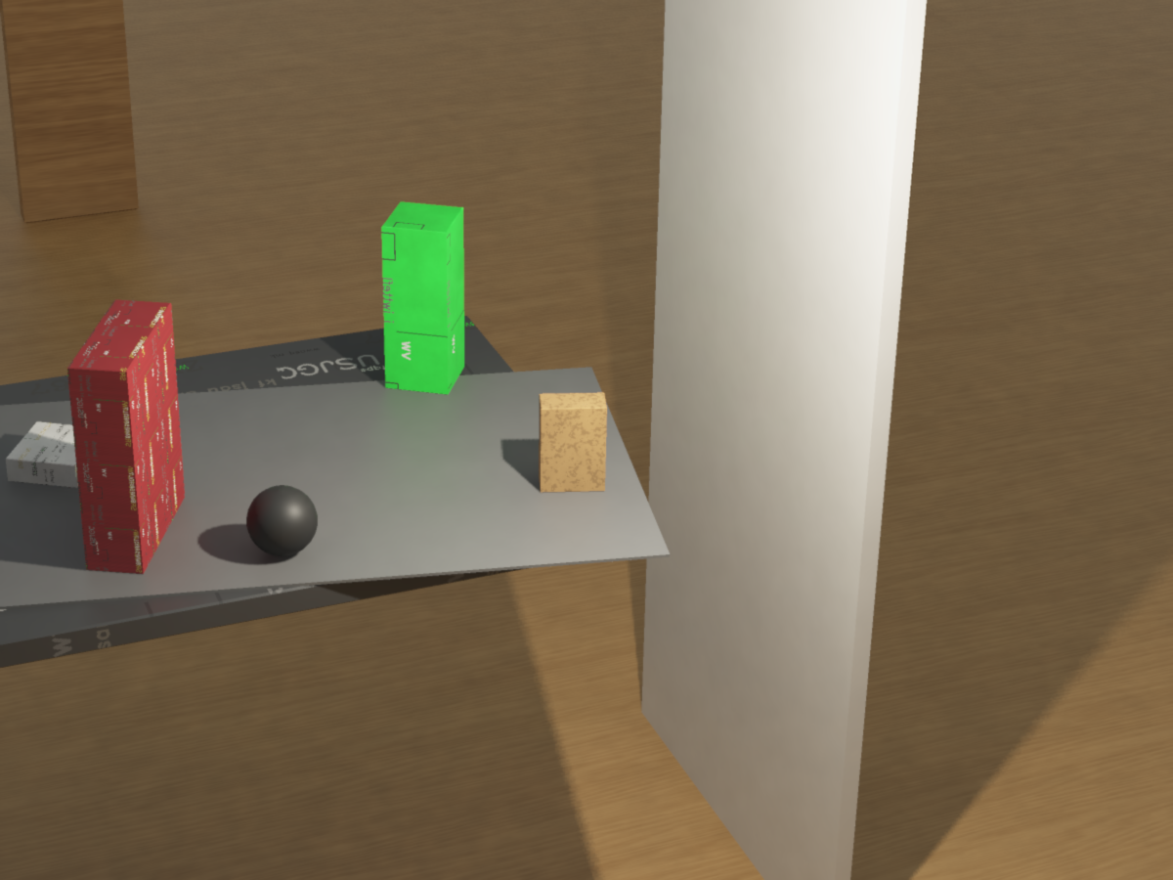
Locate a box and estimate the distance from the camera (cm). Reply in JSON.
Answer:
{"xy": [423, 297], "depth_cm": 248.6}

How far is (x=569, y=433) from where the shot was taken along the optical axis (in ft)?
7.605

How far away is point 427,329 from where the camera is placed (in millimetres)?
2502

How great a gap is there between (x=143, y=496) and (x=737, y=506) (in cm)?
77.4

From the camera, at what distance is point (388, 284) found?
2.487 metres

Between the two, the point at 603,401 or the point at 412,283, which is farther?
the point at 412,283

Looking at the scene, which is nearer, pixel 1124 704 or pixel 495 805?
pixel 495 805

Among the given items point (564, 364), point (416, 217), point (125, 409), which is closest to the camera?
point (125, 409)

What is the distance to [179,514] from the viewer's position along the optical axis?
2.295 meters

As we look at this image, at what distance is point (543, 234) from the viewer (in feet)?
14.824

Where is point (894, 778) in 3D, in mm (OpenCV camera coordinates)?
(388, 426, 2976)

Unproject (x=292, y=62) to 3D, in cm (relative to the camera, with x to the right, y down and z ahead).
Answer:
(-66.9, -86.1, 538.6)

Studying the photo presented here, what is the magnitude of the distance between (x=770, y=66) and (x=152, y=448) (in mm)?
746

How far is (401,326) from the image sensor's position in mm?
2507

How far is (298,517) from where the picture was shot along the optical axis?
7.199 ft

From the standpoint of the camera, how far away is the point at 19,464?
233.8cm

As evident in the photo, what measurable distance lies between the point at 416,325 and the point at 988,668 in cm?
109.7

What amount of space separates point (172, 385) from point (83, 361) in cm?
15.0
